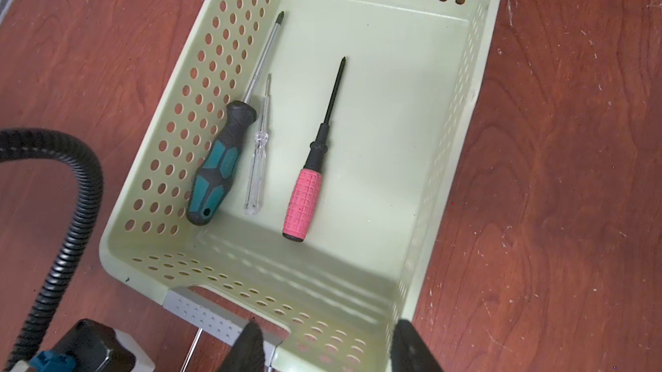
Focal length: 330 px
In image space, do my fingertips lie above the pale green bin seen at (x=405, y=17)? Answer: No.
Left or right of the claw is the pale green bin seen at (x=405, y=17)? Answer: Right for the pale green bin seen at (x=405, y=17).
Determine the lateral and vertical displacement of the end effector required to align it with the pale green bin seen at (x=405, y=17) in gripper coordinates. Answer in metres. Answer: Move 0.064 metres to the right and 0.061 metres up.
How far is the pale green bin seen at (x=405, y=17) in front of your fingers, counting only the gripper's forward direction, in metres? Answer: 0.267 metres.
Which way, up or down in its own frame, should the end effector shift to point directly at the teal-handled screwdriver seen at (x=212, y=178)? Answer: Move the gripper down.
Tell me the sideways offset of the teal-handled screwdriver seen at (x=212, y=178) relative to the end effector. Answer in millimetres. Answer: Roughly 106 millimetres to the left.
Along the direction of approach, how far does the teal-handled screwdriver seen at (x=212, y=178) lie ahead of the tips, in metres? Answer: 0.177 metres or so.
